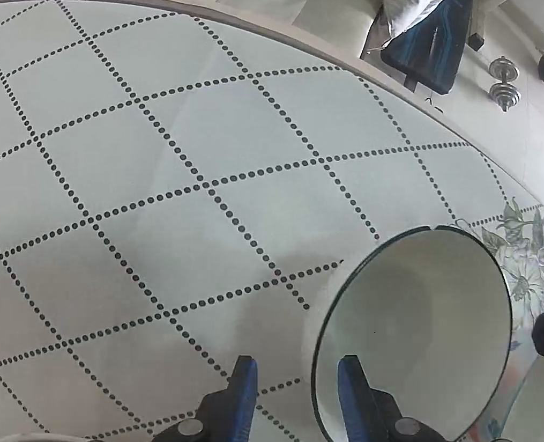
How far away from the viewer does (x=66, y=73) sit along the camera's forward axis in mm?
151

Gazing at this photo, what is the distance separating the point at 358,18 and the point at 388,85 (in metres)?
0.464

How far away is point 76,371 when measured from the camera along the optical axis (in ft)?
0.461

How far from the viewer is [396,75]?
101.6cm

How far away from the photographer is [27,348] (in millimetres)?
135

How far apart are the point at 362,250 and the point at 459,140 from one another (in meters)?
0.111

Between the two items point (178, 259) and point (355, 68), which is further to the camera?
point (355, 68)

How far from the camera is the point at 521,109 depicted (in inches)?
46.94

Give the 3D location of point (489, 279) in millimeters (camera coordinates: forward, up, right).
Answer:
(132, -24, 105)

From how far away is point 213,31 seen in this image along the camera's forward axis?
17.0cm

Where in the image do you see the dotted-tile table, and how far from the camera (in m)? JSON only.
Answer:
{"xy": [131, 181], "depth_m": 0.156}

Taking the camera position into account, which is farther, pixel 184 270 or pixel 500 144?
pixel 500 144

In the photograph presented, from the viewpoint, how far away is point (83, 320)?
0.145m

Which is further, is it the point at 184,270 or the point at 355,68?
the point at 355,68

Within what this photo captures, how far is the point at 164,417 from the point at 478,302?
17.8 cm

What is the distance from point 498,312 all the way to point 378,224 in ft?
0.274

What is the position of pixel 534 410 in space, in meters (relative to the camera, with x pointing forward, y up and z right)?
(0.127, -0.107, 0.161)

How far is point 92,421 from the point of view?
139mm
